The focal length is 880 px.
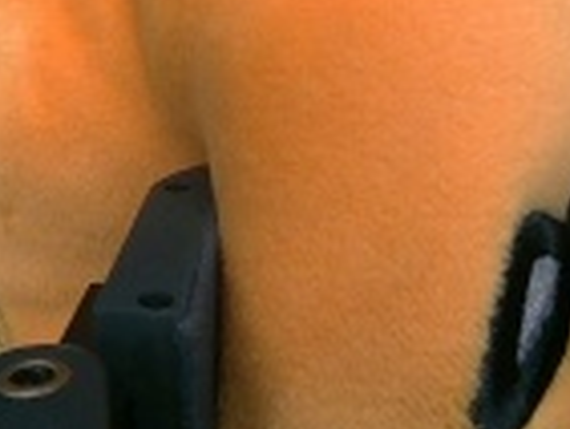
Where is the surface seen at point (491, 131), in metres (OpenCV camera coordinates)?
(0.021, -0.008, 0.087)

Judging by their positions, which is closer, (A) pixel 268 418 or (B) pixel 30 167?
(A) pixel 268 418

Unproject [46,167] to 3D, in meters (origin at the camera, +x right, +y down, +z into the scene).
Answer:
(-0.031, -0.006, 0.116)

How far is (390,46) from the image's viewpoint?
8.8 centimetres

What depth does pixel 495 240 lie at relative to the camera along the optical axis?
86 mm

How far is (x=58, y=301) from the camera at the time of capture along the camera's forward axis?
122 millimetres

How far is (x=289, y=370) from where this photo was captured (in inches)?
3.41

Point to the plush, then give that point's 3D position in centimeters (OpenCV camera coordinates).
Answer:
(410, 30), at (1.3, -1.9, 8.8)

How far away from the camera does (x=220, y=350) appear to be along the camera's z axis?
0.292 feet

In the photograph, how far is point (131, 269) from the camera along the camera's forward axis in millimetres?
81

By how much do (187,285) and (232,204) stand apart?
0.047 feet

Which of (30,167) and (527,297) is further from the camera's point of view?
(30,167)

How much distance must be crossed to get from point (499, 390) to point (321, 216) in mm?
24

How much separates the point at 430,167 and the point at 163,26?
37 mm

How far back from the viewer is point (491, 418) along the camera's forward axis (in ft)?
0.28

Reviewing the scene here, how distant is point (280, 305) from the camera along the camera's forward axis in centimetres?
8.8
